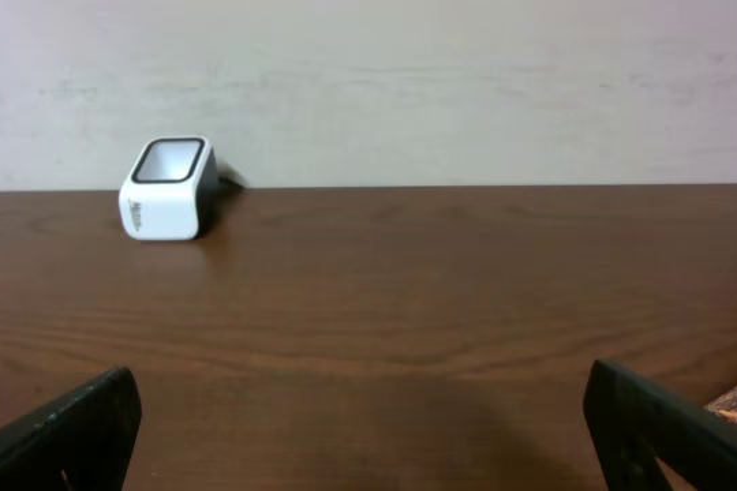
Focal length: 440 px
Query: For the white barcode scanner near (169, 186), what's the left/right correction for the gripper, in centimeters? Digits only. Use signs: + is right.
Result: -19.5
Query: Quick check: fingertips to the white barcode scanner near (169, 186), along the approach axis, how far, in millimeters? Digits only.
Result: 370
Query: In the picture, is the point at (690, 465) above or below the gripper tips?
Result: below
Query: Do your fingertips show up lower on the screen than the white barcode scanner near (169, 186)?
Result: yes
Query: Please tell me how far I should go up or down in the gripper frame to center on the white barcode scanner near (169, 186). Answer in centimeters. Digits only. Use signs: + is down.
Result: 6.5
